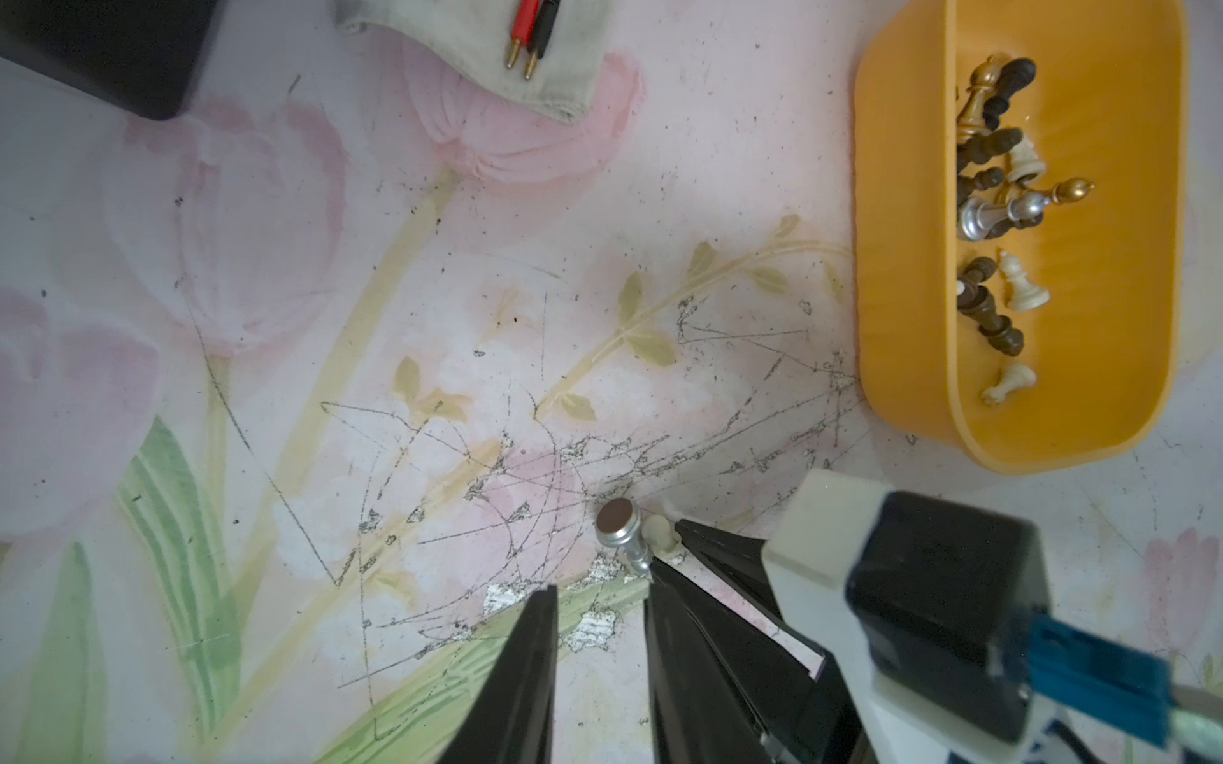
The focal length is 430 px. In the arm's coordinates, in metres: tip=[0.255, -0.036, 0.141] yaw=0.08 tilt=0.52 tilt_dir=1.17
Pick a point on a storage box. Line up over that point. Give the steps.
Storage box: pixel (900, 265)
Going straight down, the gripper lands at: (540, 475)
Error right in the image ~ 0.177 m
Error up in the image ~ 0.098 m
Image right, in the arm's axes = (cos(yaw), sin(yaw)) = (cos(0.08), sin(0.08)) = (0.997, 0.080)
Image up, in the arm's axes = (-sin(yaw), cos(yaw)) = (-0.080, 0.997)
Move = error right * image right + error up * image up = 0.177 * (0.997, 0.080) + 0.098 * (-0.080, 0.997) = (0.169, 0.112) m
Target = tip + move = (0.255, -0.036) + (0.169, 0.112) = (0.424, 0.076) m
Distance to move = sqrt(0.169**2 + 0.112**2) = 0.203 m
Lined up already (within 0.02 m)? 0.203 >= 0.02, so no
